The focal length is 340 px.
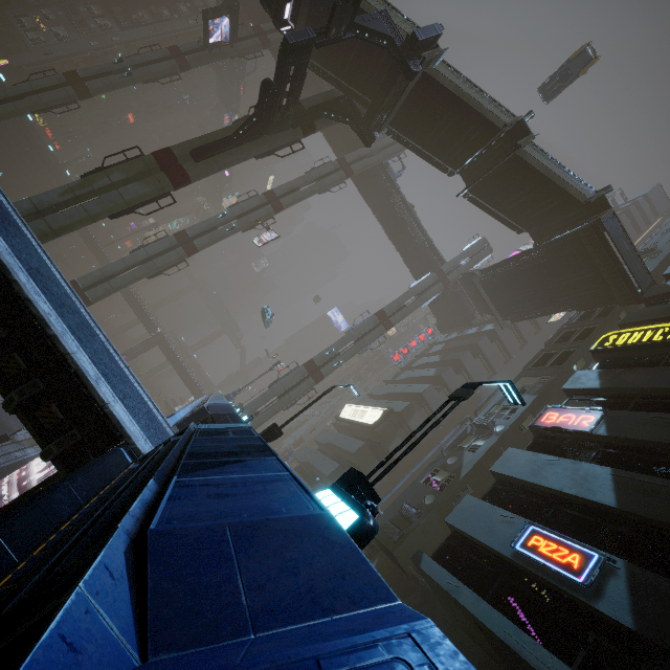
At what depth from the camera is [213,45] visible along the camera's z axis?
3095 centimetres

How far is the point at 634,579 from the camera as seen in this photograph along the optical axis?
8.16 m

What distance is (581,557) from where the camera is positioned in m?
9.19

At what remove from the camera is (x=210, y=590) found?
140 centimetres

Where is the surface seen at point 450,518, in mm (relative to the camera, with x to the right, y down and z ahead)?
(4619, 7335, 13375)

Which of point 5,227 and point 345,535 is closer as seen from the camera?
point 345,535

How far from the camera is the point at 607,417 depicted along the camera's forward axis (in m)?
13.2

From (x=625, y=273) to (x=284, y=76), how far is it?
2315 cm

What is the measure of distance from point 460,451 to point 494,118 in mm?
19906

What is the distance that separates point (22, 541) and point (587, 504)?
1394cm

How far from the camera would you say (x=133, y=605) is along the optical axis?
1319mm

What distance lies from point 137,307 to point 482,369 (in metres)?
54.8

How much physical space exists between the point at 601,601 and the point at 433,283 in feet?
102

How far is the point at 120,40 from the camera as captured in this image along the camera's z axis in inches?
1908

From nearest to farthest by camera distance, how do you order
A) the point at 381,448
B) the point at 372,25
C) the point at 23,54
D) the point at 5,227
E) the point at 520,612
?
the point at 5,227 < the point at 520,612 < the point at 372,25 < the point at 381,448 < the point at 23,54

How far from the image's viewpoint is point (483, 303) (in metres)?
34.8

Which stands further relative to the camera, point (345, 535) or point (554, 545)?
point (554, 545)

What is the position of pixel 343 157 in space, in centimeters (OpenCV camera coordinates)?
(93, -1856, 3503)

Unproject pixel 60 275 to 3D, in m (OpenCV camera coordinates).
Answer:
(-8.86, -1.91, 10.80)

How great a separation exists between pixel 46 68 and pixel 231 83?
24413 millimetres

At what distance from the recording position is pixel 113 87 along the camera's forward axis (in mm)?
28703

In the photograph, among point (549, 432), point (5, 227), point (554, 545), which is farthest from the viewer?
point (549, 432)
